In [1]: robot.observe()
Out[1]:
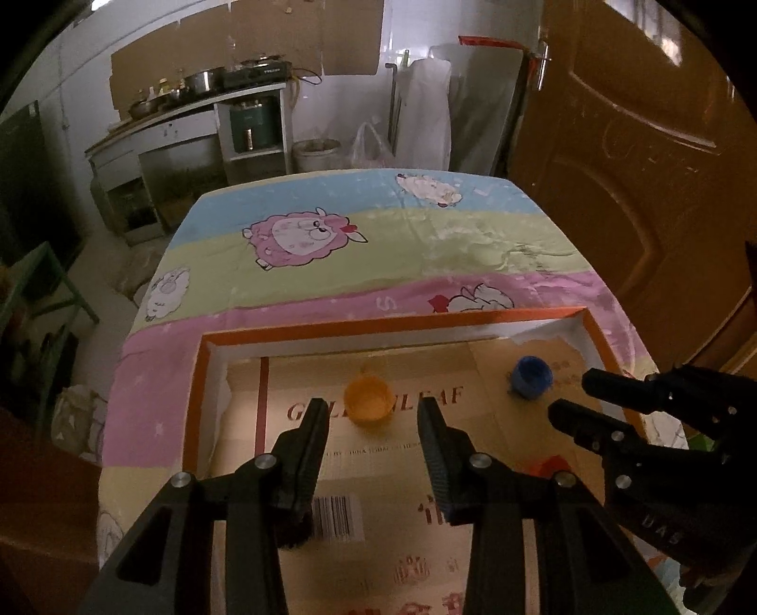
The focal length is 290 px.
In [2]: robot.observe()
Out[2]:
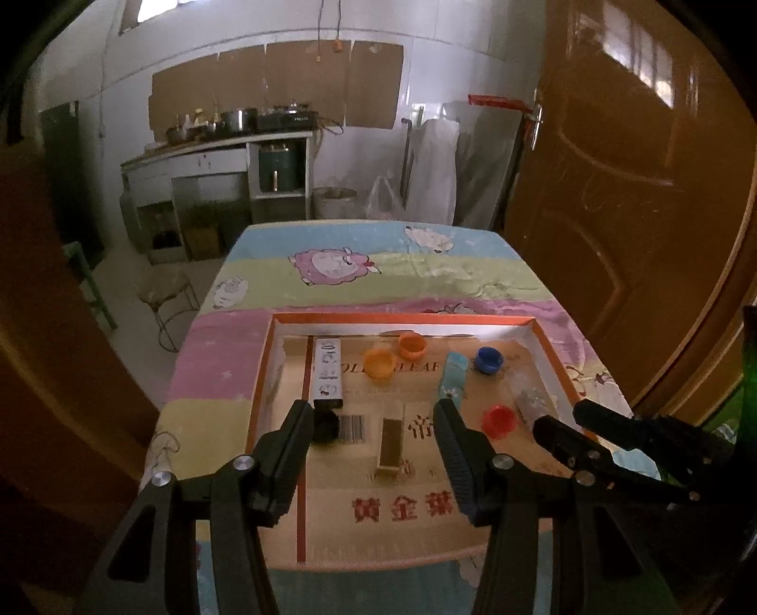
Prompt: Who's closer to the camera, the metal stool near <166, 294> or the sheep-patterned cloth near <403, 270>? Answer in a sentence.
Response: Between the metal stool near <166, 294> and the sheep-patterned cloth near <403, 270>, the one closer to the camera is the sheep-patterned cloth.

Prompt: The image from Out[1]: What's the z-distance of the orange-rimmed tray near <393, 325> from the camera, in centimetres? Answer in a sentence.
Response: Looking through the camera, the orange-rimmed tray near <393, 325> is about 18.6 centimetres away.

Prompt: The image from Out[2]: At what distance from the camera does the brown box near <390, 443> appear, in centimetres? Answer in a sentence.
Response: The photo places the brown box near <390, 443> at a depth of 20.5 centimetres.

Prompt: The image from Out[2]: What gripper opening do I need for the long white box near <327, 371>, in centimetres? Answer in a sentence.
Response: The physical width of the long white box near <327, 371> comes out to 2.7 centimetres.

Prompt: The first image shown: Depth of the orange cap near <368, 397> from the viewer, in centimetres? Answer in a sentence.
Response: Along the camera's viewing axis, the orange cap near <368, 397> is 17.2 centimetres out.

